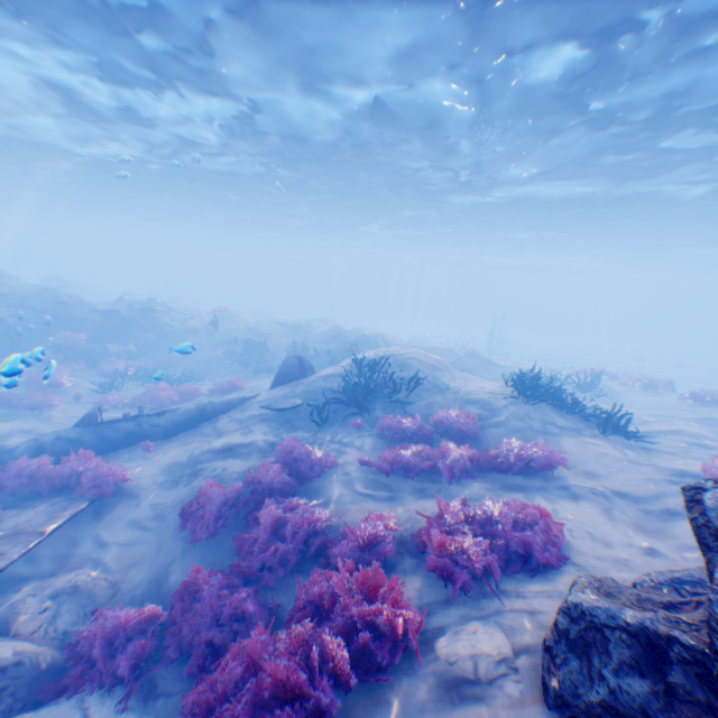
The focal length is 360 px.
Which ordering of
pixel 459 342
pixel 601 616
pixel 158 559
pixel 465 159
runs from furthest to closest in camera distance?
pixel 459 342, pixel 465 159, pixel 158 559, pixel 601 616

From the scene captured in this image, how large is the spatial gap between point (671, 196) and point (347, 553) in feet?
95.9

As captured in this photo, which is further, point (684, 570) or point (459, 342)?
point (459, 342)

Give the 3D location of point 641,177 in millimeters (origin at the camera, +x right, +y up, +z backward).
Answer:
(15584, 10007, -19828)

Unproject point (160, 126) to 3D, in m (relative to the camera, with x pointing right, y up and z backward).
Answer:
(-9.87, 11.60, -17.89)

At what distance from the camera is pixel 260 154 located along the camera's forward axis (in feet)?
67.8

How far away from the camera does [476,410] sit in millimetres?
10656

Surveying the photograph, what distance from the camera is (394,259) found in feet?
242

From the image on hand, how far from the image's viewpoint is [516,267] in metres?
71.0

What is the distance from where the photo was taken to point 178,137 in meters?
19.1

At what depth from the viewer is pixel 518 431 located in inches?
378

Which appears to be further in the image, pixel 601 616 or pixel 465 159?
pixel 465 159

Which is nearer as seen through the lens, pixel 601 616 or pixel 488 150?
pixel 601 616

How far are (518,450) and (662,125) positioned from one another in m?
15.4

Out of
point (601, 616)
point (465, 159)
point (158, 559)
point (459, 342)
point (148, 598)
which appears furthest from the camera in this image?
point (459, 342)

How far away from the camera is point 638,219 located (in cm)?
2842

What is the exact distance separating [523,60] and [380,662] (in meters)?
15.2

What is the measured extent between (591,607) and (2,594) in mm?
9336

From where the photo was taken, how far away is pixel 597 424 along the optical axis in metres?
10.9

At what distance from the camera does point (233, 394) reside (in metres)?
13.8

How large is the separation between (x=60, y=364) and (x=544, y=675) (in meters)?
21.0

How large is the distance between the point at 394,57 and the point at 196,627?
602 inches

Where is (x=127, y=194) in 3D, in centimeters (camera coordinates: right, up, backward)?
(-2160, 1532, -3347)
